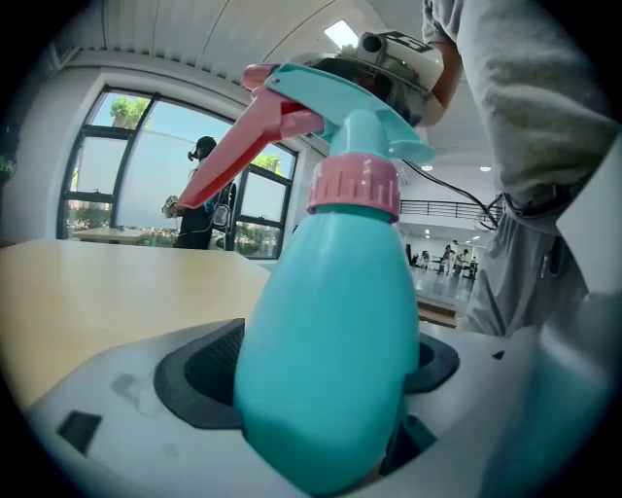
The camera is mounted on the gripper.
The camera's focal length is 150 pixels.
The surface at [245, 186] closer than 0.9 m to the lens? Answer yes or no.

No.

The surface at [292, 187] closer than 0.97 m to the lens? Answer yes or no.

No.

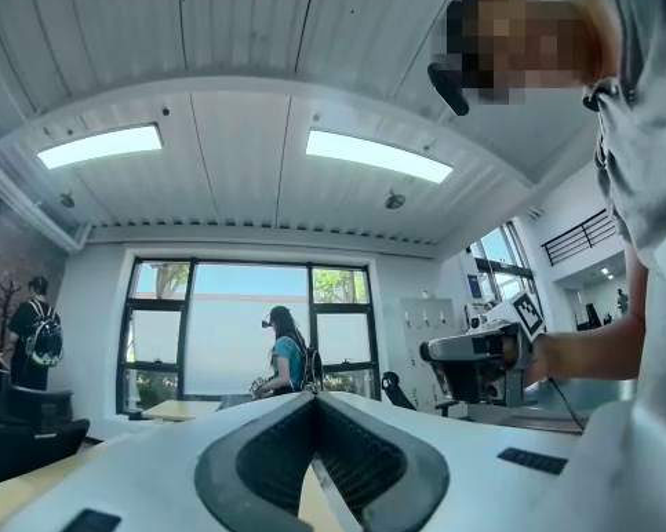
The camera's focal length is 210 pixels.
The surface at [338, 317] closer than 1 m to the lens? Answer yes or no.

No.

The surface at [204, 283] closer than 1.2 m to the lens? Answer yes or no.

No.

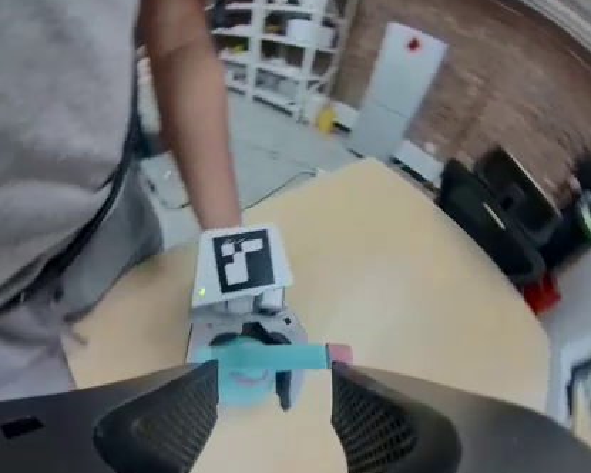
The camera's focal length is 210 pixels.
The surface at [348, 187] closer than 1 m to the lens? Answer yes or no.

Yes.

The surface at [378, 228] closer than 0.3 m to the lens? Answer yes or no.

No.

